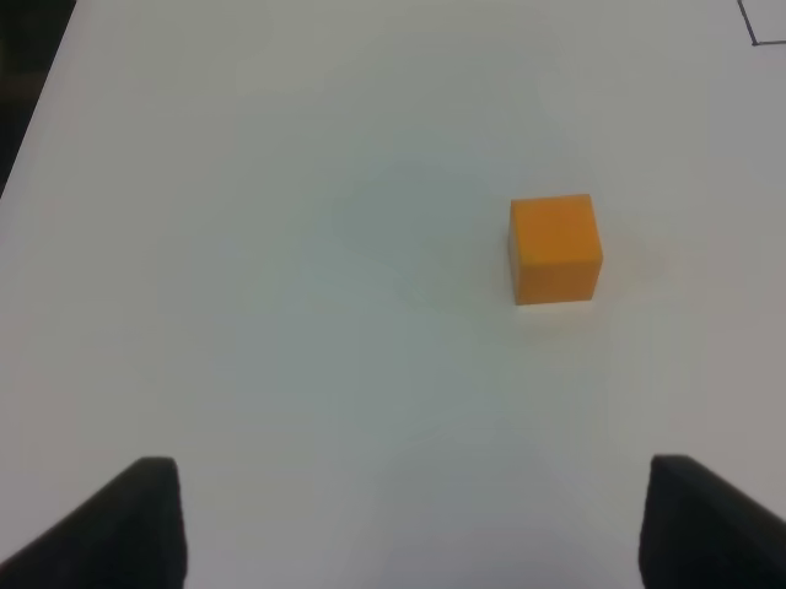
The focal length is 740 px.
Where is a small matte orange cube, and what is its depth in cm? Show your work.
Location: (555, 242)
Opposite edges: (551, 198), (560, 301)
Apparent size = sqrt((560 - 551)^2 + (301 - 198)^2) = 103 px
Physical size: about 5.3 cm
Depth = focal length * physical size / apparent size = 740 * 5.3 / 103 = 38.1 cm
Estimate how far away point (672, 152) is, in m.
0.44
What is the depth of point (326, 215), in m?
0.44
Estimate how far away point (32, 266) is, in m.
0.44
